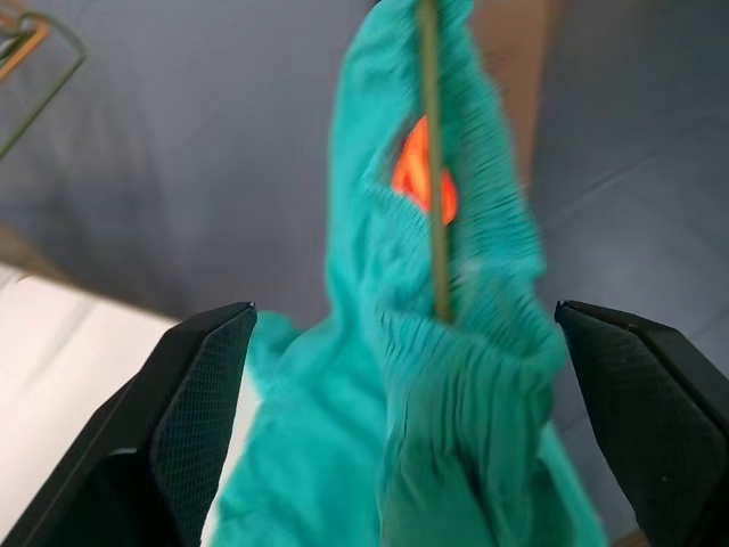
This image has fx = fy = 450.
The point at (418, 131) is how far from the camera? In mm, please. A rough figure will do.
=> about 124mm
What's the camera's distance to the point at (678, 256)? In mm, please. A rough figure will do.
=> about 872mm
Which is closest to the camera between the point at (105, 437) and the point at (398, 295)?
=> the point at (105, 437)
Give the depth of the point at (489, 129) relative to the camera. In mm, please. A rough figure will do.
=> about 121mm
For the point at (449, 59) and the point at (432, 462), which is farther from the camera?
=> the point at (449, 59)
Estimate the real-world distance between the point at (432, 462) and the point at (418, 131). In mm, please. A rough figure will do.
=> about 84mm
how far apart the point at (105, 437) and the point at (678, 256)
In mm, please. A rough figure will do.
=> about 1048mm
